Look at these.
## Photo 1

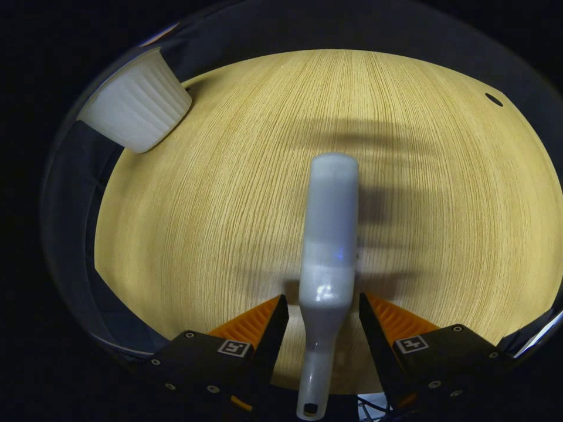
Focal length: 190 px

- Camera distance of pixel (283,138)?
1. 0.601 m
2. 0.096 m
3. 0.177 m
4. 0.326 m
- 3.
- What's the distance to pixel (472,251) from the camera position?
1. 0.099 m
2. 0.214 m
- 1.
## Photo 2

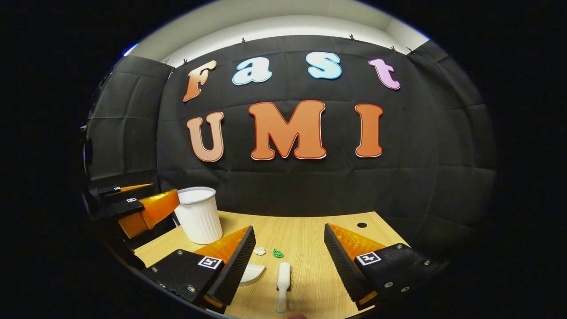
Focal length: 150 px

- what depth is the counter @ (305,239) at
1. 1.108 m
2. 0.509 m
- 2.
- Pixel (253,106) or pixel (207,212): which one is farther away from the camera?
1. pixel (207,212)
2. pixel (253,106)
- 2.
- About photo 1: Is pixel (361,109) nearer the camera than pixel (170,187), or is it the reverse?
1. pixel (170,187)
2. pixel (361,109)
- 2.
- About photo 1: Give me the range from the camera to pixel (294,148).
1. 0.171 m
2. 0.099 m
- 1.
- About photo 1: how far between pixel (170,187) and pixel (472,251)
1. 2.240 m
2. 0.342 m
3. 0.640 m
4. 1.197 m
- 2.
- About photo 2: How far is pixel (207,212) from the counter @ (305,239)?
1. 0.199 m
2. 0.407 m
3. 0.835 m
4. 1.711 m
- 2.
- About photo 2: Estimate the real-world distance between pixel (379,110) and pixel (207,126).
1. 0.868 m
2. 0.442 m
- 1.
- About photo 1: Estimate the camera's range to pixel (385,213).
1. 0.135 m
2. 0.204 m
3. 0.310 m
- 1.
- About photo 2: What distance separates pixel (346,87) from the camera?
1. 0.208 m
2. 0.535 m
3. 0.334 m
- 2.
